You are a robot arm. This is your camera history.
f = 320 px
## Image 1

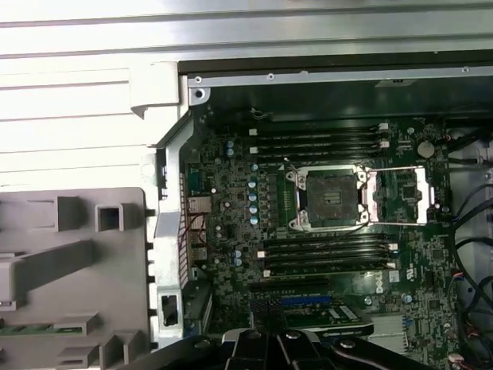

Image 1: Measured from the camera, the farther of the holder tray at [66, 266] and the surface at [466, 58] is the holder tray at [66, 266].
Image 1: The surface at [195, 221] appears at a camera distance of 13.1 in.
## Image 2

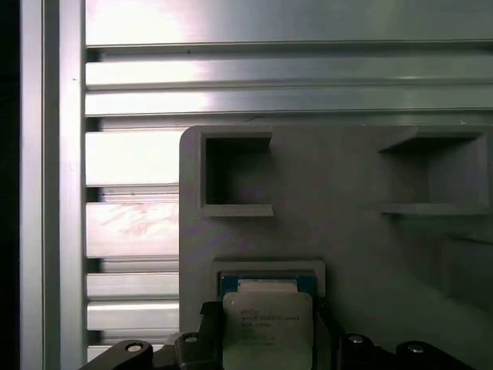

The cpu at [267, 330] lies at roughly 5.7 in from the camera.
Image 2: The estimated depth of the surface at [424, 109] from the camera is 7.1 in.
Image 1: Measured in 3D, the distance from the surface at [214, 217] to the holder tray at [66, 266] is 6.3 in.
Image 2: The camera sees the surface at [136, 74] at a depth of 7.1 in.
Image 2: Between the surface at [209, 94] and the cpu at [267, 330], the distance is 5.0 in.
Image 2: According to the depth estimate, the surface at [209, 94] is 7.1 in from the camera.
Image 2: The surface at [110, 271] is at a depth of 7.0 in.
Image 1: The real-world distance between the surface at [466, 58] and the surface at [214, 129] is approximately 9.5 in.
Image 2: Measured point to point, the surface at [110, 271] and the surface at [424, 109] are 7.9 in apart.
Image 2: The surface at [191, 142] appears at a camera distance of 6.8 in.
